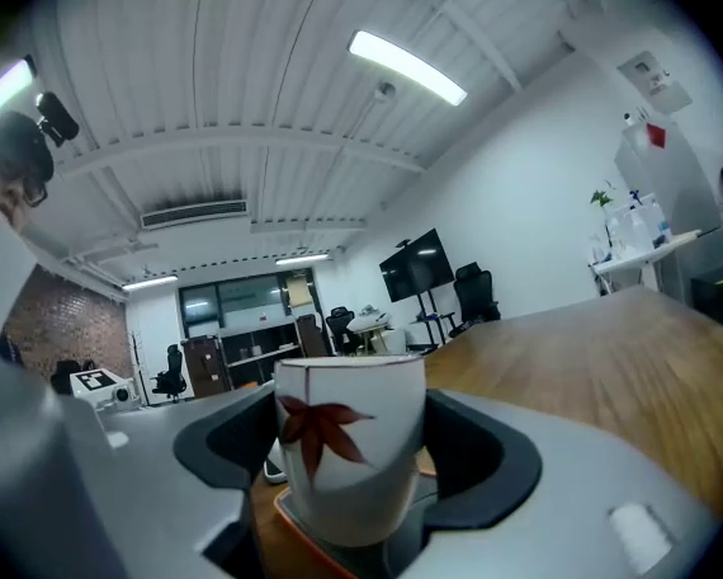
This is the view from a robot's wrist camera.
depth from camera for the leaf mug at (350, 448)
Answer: 7 cm
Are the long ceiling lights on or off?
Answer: On
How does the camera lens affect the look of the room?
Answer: Wide-angle, fisheye-like distortion
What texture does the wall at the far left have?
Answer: Reddish-brown brick
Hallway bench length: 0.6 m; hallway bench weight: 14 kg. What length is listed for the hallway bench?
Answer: The hallway bench is listed as 0.6 m long.
